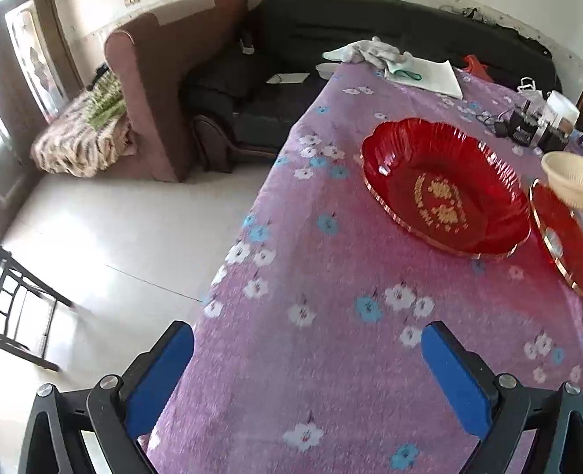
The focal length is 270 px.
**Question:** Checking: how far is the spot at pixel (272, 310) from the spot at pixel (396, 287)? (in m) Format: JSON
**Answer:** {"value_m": 0.108}

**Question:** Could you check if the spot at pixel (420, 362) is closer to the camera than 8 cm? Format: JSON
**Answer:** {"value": false}

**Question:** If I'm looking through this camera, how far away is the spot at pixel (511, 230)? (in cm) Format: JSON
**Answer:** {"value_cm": 21.3}

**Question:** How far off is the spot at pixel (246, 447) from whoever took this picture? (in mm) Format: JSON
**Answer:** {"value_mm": 150}

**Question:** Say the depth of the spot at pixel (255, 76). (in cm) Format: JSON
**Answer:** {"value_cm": 113.6}

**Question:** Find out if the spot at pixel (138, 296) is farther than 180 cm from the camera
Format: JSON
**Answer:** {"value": false}

